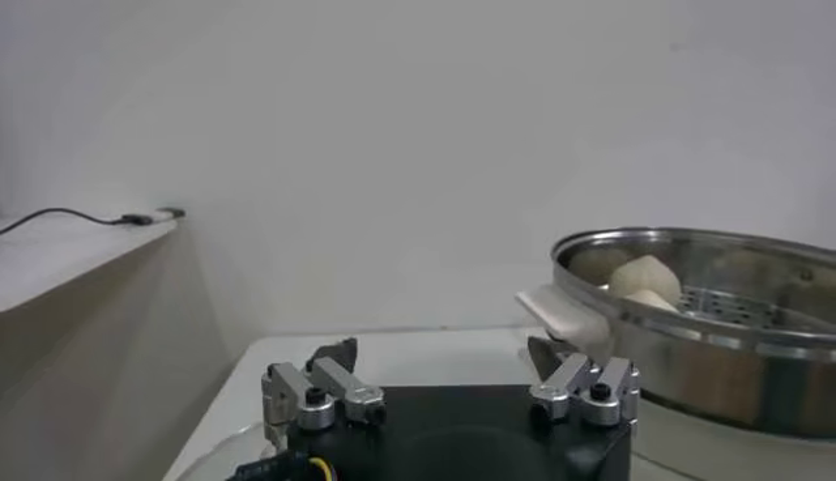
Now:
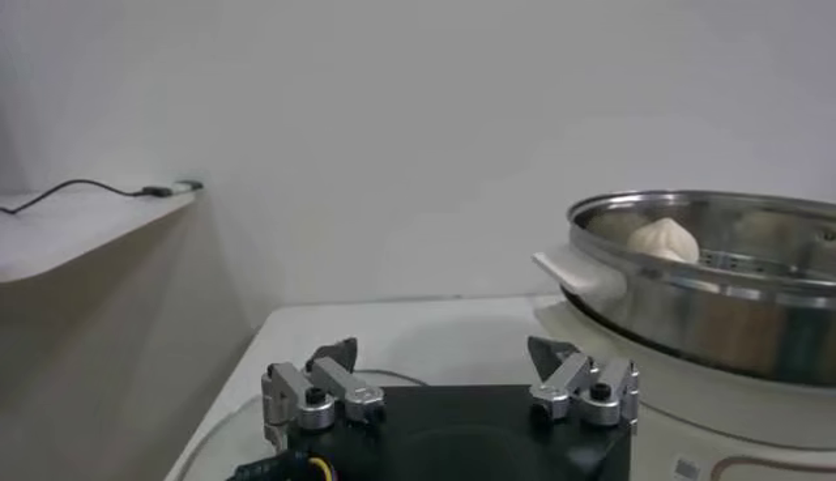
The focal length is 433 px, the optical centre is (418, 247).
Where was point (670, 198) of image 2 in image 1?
[653, 234]
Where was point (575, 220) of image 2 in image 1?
[559, 258]
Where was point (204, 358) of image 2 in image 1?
[182, 389]
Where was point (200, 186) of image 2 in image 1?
[182, 213]
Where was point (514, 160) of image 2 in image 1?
[499, 192]
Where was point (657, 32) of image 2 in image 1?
[638, 71]
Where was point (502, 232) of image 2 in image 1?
[488, 263]
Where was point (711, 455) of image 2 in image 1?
out of view
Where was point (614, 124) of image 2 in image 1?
[598, 159]
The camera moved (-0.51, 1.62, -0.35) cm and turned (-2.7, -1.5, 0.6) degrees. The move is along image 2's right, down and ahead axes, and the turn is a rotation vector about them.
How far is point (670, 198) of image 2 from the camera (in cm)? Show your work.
Match in image 1: (653, 234)
Lens distortion: small
With the camera's turn undone = (653, 234) rotated by (2.7, 1.5, -0.6) degrees = (668, 211)
Shift in y = 211 − 198 = 13 px
Pixels from centre = 211 − 247 = -36 px
Depth = (focal length × move down − pixels from centre × move ahead) ÷ shift = (433 × 1.62 − (-36) × (-0.35)) ÷ 13 = (701.46 − 12.6) ÷ 13 = 688.86 ÷ 13 = 53.0 cm
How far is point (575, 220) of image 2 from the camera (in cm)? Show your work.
Match in image 1: (559, 258)
Lens distortion: small
With the camera's turn undone = (559, 258) rotated by (2.7, 1.5, -0.6) degrees = (572, 236)
Shift in y = 236 − 220 = 16 px
Pixels from centre = 236 − 247 = -11 px
Depth = (focal length × move down − pixels from centre × move ahead) ÷ shift = (433 × 1.62 − (-11) × (-0.35)) ÷ 16 = (701.46 − 3.85) ÷ 16 = 697.61 ÷ 16 = 43.6 cm
